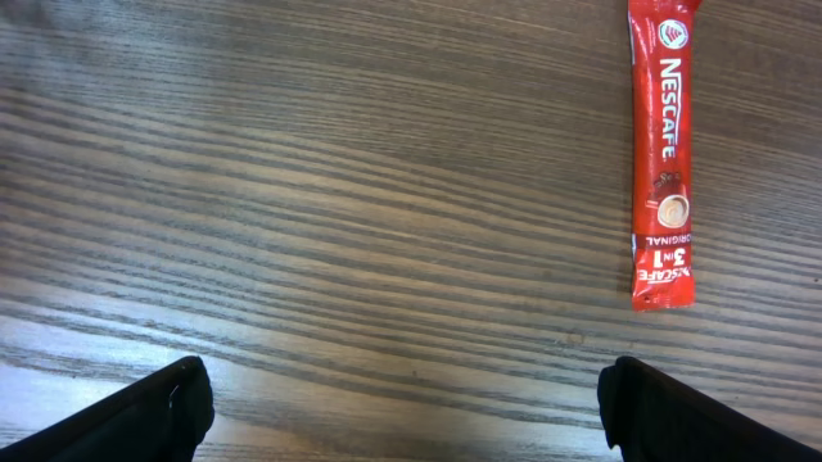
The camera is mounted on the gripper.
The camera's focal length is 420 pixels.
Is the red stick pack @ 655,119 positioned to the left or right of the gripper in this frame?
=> Right, no doubt.
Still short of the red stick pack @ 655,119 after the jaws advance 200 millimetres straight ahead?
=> No
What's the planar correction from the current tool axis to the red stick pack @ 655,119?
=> Move the gripper 117 millimetres right and 34 millimetres up.
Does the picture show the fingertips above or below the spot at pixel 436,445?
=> In the picture, the fingertips are above the spot at pixel 436,445.
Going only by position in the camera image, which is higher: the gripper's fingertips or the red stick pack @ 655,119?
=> In the camera image, the red stick pack @ 655,119 appears higher than the gripper's fingertips.
